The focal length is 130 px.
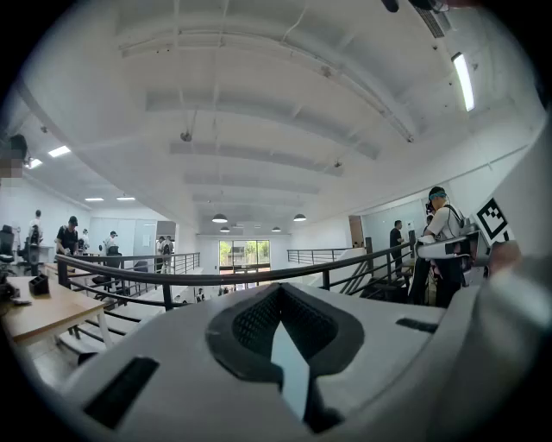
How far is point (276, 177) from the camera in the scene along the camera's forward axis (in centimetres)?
459.6

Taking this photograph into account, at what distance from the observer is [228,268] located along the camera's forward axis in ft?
22.78

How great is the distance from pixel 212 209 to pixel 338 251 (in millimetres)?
6097

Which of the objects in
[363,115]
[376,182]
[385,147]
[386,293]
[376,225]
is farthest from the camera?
[376,225]

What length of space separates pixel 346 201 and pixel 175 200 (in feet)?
20.17

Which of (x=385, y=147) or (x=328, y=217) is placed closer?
(x=385, y=147)

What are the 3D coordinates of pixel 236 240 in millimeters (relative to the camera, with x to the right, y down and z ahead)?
(-2407, 1228, 7385)

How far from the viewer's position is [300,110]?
2.14 metres

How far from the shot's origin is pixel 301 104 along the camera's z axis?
6.526 ft

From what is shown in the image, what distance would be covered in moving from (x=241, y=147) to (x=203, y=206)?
154.89 inches

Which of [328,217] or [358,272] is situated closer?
[358,272]

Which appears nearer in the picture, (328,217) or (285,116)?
(285,116)

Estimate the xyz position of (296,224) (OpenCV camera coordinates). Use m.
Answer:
(1.074, 0.266, 7.554)

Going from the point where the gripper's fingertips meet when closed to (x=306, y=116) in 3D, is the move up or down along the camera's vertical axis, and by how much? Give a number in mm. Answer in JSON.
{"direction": "up", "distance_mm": 2190}

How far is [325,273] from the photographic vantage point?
1.22m

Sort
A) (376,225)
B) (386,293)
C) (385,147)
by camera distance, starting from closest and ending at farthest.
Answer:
(386,293) → (385,147) → (376,225)

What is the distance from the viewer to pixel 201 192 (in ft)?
15.59

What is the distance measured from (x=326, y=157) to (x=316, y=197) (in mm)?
2524

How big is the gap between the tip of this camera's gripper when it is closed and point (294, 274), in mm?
1088

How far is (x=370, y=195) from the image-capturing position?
3.79m

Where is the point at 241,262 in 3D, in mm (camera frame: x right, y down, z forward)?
(-2105, 2495, 7288)

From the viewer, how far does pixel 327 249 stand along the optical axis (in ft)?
17.24

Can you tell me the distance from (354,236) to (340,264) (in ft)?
15.86

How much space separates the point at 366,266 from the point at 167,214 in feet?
21.43

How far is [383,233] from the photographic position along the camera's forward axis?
4654mm

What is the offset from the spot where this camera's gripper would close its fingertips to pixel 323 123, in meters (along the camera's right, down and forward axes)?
(0.985, -2.181, 2.297)

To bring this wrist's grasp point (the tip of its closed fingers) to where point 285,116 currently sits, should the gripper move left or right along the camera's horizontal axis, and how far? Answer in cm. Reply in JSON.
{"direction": "right", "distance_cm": 13.7}
